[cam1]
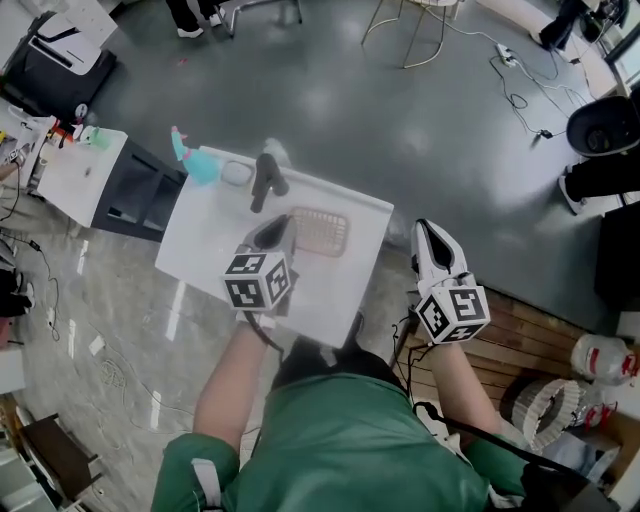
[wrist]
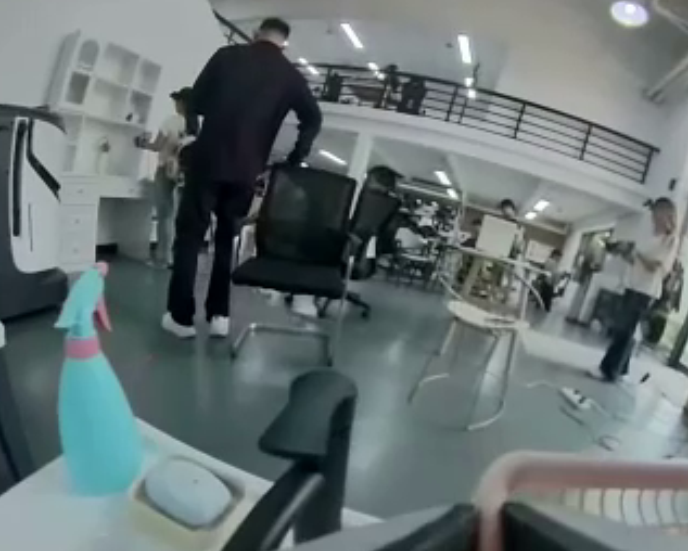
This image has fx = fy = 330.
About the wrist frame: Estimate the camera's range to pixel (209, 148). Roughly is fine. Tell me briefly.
Maybe 1.7 m.
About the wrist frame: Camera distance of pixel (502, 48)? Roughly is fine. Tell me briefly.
The camera is 5.2 m from pixel (502, 48).
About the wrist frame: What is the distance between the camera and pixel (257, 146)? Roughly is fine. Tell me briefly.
It's 1.8 m away.
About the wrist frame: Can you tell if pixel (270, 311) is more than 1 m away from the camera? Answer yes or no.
yes
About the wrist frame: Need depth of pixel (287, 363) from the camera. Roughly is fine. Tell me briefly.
Somewhere near 1.6 m.
